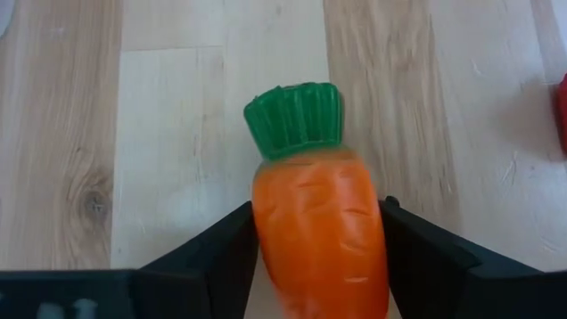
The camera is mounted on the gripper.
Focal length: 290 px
The estimated distance from the surface at (179, 170) to the surface at (124, 25) is 7 centimetres.
Measured point to point, the surface at (539, 21) and the surface at (152, 255) are 19 centimetres apart.
Ranking the surface at (214, 242) and the surface at (179, 170) by depth, the farther comes out as the surface at (179, 170).
The surface at (21, 18) lies at roughly 13 centimetres from the camera.
The distance between the lens and the surface at (152, 255) is 11 centimetres.
Measured in 3D, the distance from the surface at (214, 242) to the surface at (21, 18) is 14 centimetres.
